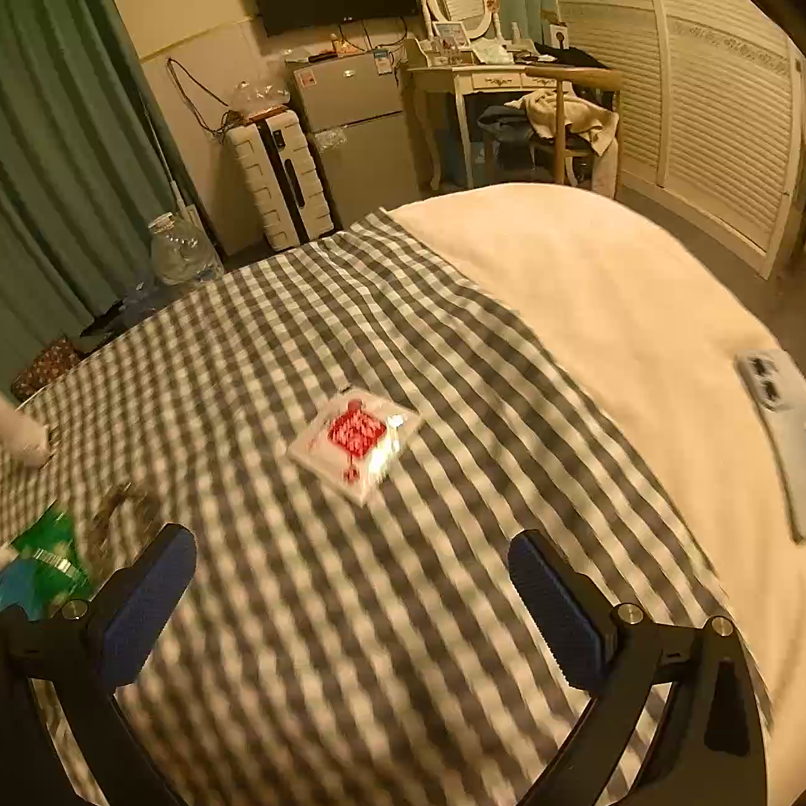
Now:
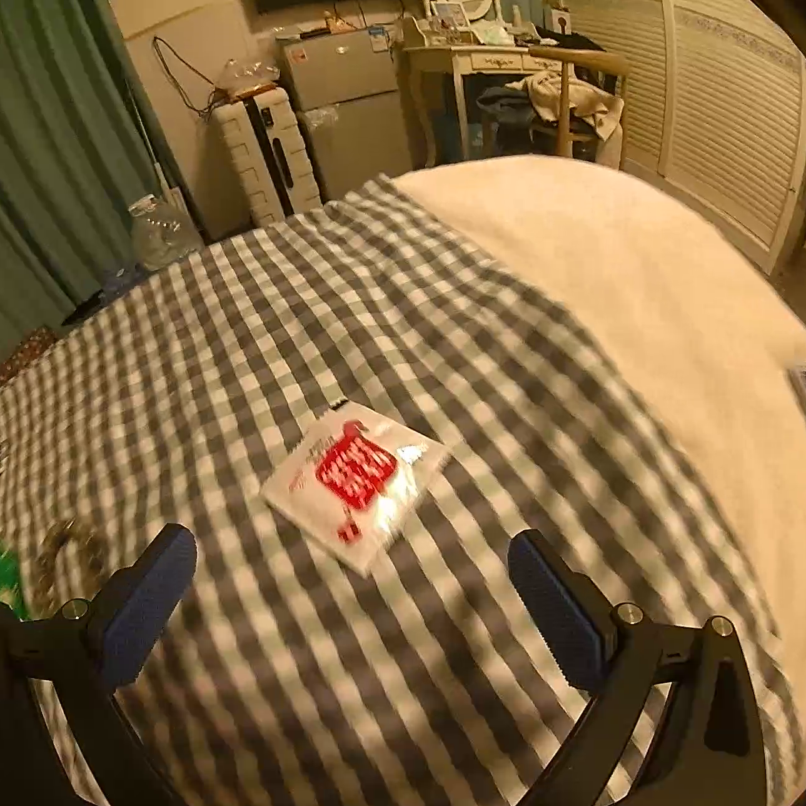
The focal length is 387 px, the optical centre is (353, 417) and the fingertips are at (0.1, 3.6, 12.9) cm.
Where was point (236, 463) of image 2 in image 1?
[268, 432]
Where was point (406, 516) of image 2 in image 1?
[391, 463]
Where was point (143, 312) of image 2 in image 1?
[185, 322]
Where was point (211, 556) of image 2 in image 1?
[248, 498]
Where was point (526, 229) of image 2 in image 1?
[499, 251]
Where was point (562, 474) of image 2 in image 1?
[507, 433]
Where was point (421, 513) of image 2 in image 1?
[402, 461]
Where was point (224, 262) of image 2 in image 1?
[253, 282]
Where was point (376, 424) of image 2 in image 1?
[372, 402]
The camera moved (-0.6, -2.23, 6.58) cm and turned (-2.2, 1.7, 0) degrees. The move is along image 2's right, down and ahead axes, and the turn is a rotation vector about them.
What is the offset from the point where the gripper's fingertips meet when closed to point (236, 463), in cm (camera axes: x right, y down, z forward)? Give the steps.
Same point in image 1: (268, 432)
Lens distortion: small
Corrected for the turn = (268, 432) rotated by (2.2, -1.7, 0) degrees = (256, 417)
Disparity in y = 417 - 463 = -46 px
Pixels from centre = 417 - 417 = 0 px
Depth = (focal length * move down - pixels from centre * move ahead) / disparity = (387 * (-2.23) - 0 * 6.58) / (-46) = (-863.01 - 0) / (-46) = -863.01 / (-46) = 18.8 cm
Right of the camera ≈ -5.9 cm
Down from the camera ≈ 2.3 cm
Offset = (right, down, depth) - fingertips = (-5.9, 2.3, 18.8) - (0.1, 3.6, 12.9) = (-6.0, -1.3, 5.9) cm
Is that point where the fingertips would close? no
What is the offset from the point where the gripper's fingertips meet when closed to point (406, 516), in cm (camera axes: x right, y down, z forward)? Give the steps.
Same point in image 1: (391, 463)
Lens distortion: small
Corrected for the turn = (391, 463) rotated by (2.2, -1.7, 0) degrees = (379, 448)
Disparity in y = 448 - 516 = -68 px
Pixels from centre = 448 - 417 = 31 px
Depth = (focal length * move down - pixels from centre * move ahead) / disparity = (387 * (-2.23) - 31 * 6.58) / (-68) = (-863.01 - 203.98) / (-68) = -1066.99 / (-68) = 15.7 cm
Right of the camera = (x - centre x) * depth / focal length = (406 - 353) * 15.7 / 387 = 2.2 cm
Down from the camera = (y - centre y) * depth / focal length = (516 - 417) * 15.7 / 387 = 4.0 cm
Offset = (right, down, depth) - fingertips = (2.2, 4.0, 15.7) - (0.1, 3.6, 12.9) = (2.1, 0.4, 2.8) cm
Is that point where the fingertips would close? no
